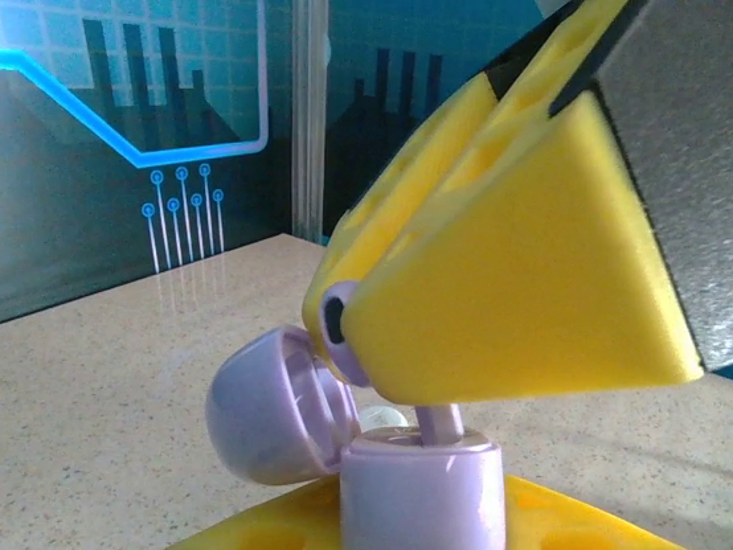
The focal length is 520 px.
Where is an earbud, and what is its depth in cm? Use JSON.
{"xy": [441, 421], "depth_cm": 6.5}
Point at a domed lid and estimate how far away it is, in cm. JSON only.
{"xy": [277, 409], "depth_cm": 5.9}
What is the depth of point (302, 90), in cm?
79.1
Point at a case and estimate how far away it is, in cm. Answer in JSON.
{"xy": [424, 522], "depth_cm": 5.5}
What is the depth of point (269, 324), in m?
0.597
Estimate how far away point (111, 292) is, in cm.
62.5
